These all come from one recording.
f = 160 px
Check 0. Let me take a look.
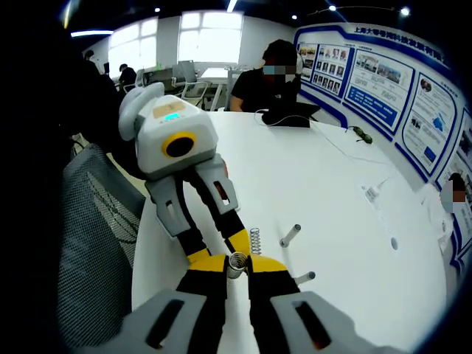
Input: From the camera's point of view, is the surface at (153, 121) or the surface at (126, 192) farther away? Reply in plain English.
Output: Of the surface at (126, 192) and the surface at (153, 121), the one with the larger depth is the surface at (126, 192).
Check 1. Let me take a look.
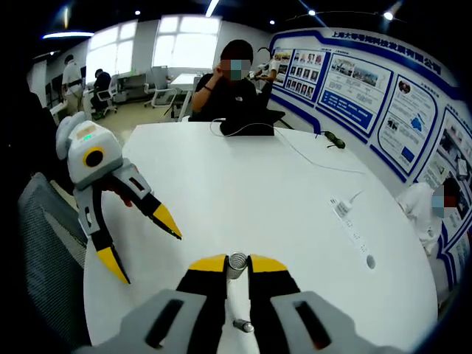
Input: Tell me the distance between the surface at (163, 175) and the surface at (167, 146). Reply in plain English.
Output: Between the surface at (163, 175) and the surface at (167, 146), the distance is 13.4 cm.
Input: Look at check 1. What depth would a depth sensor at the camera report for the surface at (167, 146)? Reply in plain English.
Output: The surface at (167, 146) lies at roughly 42.4 cm from the camera.
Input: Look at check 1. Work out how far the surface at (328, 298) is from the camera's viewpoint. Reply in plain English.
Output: The estimated depth of the surface at (328, 298) from the camera is 18.3 cm.
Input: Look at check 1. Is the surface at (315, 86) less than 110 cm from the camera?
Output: No.
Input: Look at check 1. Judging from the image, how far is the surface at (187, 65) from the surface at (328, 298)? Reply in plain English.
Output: A string stretched from the surface at (187, 65) to the surface at (328, 298) would measure 477.1 cm.
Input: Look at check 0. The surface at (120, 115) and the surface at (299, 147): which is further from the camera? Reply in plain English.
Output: Measured from the camera, the farther of the surface at (120, 115) and the surface at (299, 147) is the surface at (299, 147).
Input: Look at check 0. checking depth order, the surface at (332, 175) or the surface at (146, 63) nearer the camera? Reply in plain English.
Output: Of the surface at (332, 175) and the surface at (146, 63), the lower depth value goes to the surface at (332, 175).
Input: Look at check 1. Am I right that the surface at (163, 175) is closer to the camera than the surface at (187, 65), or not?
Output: Yes.
